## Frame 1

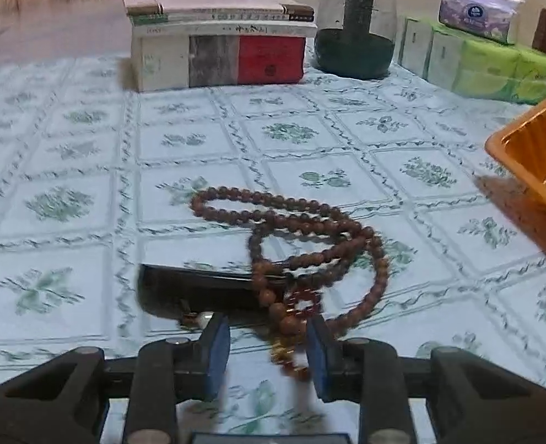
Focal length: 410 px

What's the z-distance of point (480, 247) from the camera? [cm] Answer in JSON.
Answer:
{"result_cm": 25.4}
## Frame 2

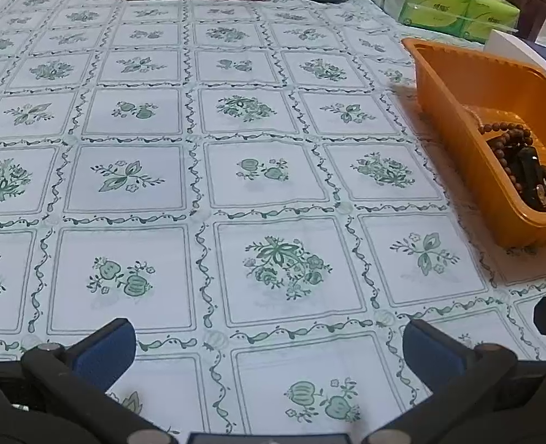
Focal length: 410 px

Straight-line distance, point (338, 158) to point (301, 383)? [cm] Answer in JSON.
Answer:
{"result_cm": 18.8}
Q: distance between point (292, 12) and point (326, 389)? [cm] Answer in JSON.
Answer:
{"result_cm": 53.5}
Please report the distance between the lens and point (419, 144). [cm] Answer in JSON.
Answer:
{"result_cm": 35.7}
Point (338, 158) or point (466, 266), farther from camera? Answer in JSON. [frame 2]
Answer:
{"result": "point (338, 158)"}
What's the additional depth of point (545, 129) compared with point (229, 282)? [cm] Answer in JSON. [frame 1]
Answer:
{"result_cm": 11.0}
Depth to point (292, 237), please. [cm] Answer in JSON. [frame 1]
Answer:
{"result_cm": 24.8}
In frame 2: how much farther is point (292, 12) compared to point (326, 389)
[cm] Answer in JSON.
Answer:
{"result_cm": 36.0}
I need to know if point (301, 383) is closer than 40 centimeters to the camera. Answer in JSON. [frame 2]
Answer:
{"result": true}
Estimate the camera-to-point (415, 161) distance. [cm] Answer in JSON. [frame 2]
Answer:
{"result_cm": 33.6}
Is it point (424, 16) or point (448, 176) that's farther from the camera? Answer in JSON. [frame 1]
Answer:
{"result": "point (424, 16)"}
